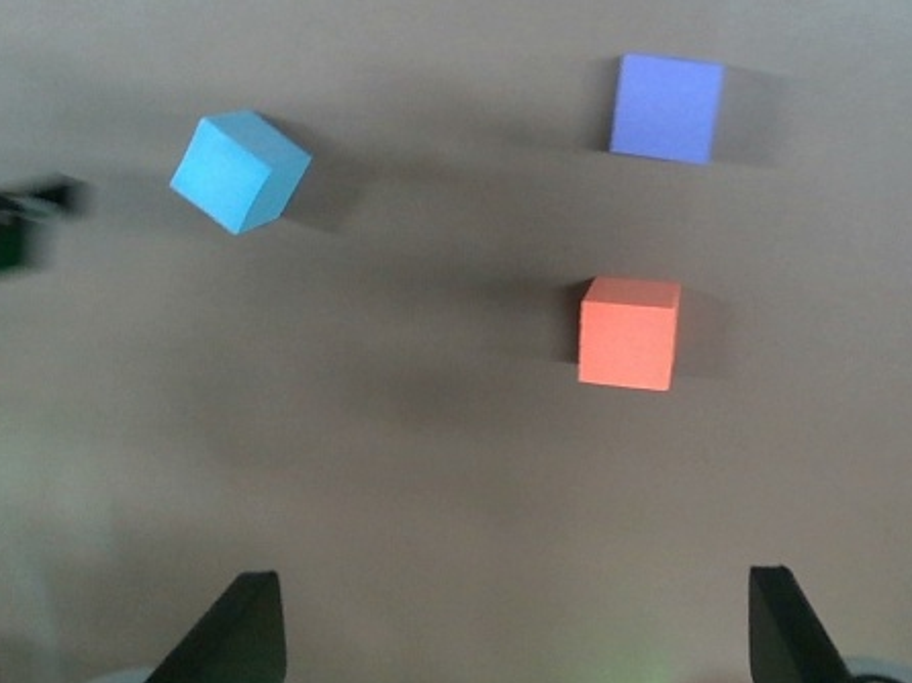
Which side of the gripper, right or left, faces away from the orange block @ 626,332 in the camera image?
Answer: Left.
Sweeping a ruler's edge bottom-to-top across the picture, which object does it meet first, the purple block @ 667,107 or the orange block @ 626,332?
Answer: The orange block.
